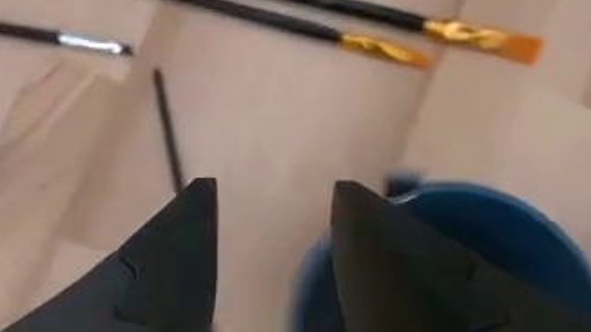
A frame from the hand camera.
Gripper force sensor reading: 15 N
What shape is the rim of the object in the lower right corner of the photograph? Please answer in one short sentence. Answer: Its visible rim is curved, as though part of a circle.
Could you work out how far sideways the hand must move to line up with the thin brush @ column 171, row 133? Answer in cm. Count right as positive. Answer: -3.9
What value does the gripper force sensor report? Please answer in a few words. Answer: 15 N
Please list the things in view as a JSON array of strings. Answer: ["paintbrushes", "thin dark stick-like object", "blue container", "gripper jaws", "pale wooden surface"]
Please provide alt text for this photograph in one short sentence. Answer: Dark gripper jaws are positioned above a pale wooden surface with paintbrushes and a round blue container.
